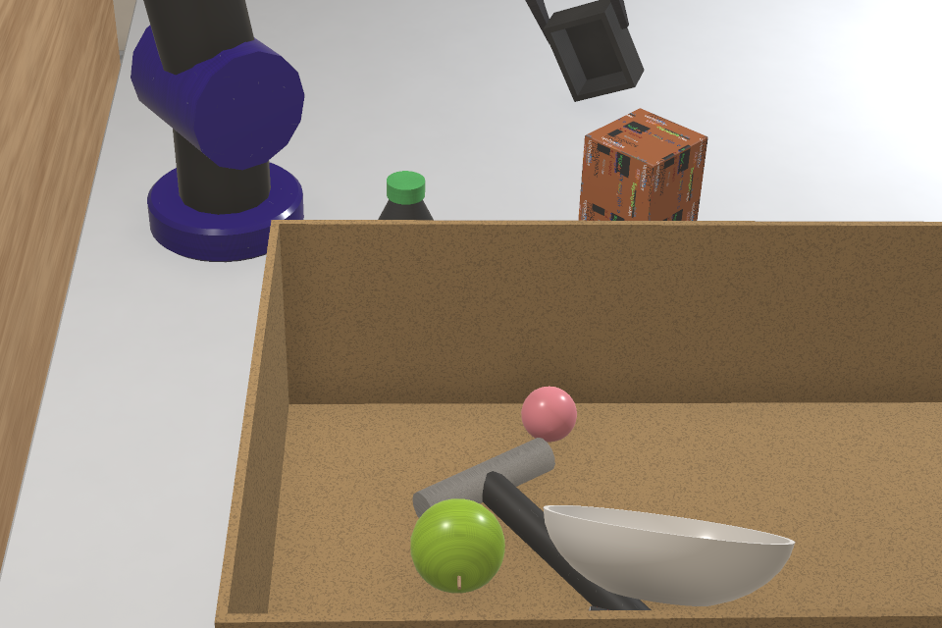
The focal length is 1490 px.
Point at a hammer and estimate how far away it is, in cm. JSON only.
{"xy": [520, 511], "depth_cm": 104.9}
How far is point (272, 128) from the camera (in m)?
1.313
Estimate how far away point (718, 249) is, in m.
1.113
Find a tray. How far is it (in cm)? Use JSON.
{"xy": [593, 50], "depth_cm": 161.6}
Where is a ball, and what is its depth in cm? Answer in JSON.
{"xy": [549, 413], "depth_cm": 112.3}
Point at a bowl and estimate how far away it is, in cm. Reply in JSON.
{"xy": [665, 554], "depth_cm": 88.6}
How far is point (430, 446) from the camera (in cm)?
114.2
